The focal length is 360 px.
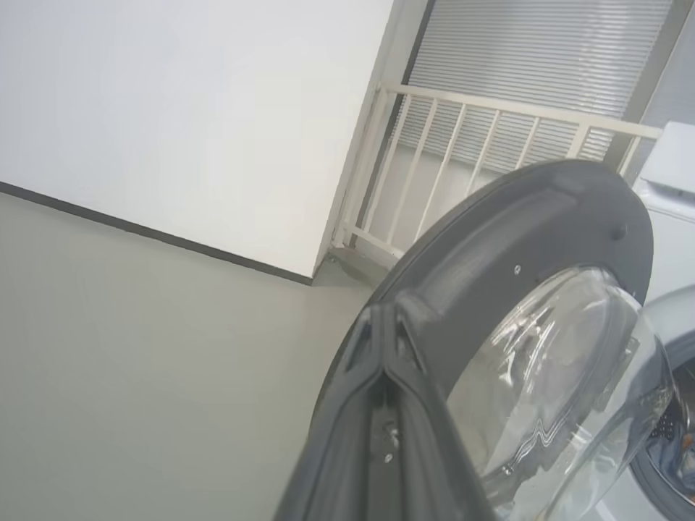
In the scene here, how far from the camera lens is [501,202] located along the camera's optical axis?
0.223 m

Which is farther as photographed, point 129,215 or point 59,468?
point 129,215

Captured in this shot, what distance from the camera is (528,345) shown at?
23.9cm

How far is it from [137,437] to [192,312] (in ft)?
1.614

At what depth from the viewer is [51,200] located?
4.988 ft

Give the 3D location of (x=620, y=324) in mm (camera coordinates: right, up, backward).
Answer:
(218, -52, -254)

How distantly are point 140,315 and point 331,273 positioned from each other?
882mm

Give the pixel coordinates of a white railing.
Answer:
(481, 145)

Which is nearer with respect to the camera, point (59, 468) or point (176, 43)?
point (59, 468)

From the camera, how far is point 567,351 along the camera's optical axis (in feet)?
0.784

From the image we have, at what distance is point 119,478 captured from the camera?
617mm

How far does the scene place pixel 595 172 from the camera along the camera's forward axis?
0.243 metres

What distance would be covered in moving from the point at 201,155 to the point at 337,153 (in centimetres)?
53.8

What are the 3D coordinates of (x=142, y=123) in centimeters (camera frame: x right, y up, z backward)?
(-79.5, 53.5, -143.9)

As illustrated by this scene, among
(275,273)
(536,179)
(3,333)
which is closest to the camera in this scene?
(536,179)

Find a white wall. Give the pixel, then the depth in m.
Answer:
(147, 108), 1.422 m

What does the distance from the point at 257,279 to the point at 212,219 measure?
314 millimetres

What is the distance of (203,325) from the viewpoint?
3.614 ft

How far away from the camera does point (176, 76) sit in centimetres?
138.1
